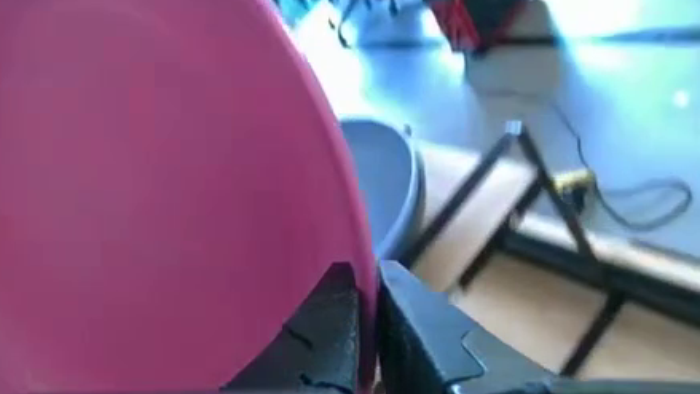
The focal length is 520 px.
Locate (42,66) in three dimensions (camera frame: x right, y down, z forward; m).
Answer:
(-0.092, -0.039, 0.147)

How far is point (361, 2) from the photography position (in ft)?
12.224

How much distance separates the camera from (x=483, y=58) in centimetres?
246.3

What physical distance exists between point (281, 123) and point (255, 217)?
0.096 feet

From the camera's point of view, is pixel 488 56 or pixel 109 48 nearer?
pixel 109 48

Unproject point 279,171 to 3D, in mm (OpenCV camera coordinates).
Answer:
(-16, -6, 119)

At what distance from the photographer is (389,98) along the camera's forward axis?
2.720 metres

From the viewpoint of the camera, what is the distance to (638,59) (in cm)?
186.1

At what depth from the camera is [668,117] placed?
1619 millimetres

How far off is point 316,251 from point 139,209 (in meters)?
0.064

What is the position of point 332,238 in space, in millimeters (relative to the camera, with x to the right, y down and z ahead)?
(-4, 9, 112)

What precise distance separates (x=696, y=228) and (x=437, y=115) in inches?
47.31

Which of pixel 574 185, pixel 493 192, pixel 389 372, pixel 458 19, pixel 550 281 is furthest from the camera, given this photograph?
pixel 458 19

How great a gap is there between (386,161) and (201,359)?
0.719ft

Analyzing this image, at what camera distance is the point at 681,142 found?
1531 mm

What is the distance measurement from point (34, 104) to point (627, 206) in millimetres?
1597

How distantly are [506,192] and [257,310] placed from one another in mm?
206

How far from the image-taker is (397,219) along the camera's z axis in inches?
11.33

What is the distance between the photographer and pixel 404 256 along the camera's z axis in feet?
0.893

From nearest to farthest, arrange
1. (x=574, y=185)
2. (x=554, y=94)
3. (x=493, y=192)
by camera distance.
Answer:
1. (x=493, y=192)
2. (x=574, y=185)
3. (x=554, y=94)

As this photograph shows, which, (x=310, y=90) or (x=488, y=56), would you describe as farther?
(x=488, y=56)

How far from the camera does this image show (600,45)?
203.3 centimetres
